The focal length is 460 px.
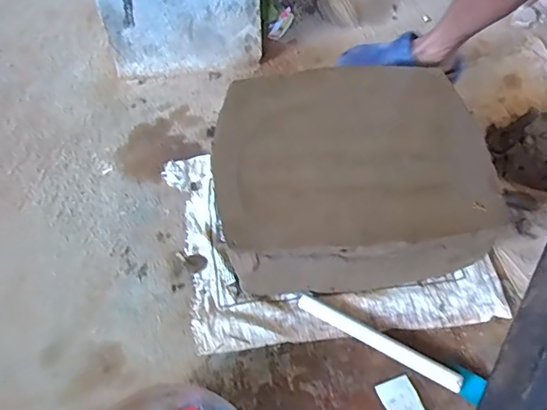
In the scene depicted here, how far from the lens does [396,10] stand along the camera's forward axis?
50.34 inches

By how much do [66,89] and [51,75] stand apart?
0.066 m

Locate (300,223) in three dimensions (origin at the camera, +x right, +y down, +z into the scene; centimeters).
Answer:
(3.7, 2.6, 63.5)

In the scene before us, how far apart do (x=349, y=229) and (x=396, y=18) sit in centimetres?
86.8

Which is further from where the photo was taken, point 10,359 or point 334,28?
point 334,28

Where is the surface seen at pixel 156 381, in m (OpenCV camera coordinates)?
(-0.179, 0.269, 0.690)

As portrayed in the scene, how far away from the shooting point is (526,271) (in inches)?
31.12

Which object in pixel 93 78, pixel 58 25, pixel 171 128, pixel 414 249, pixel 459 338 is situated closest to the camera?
pixel 414 249

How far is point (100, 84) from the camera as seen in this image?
112.3 cm

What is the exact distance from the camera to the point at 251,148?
69.8 centimetres

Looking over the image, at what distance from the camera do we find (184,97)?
1.088 m

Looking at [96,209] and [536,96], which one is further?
[536,96]

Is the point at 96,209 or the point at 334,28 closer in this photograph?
the point at 96,209

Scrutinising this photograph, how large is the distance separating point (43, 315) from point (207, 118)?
0.537 m

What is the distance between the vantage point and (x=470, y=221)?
64.8 centimetres

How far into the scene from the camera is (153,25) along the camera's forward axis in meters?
1.028

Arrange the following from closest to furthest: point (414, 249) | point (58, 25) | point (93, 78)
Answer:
point (414, 249) → point (93, 78) → point (58, 25)

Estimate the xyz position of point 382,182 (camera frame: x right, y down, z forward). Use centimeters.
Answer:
(16.3, -3.3, 68.8)

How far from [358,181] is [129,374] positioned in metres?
0.456

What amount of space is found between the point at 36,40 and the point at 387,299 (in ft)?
3.614

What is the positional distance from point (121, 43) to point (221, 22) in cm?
23.4

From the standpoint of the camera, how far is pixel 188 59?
110.5 cm

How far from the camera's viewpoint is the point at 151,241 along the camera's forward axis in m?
0.839
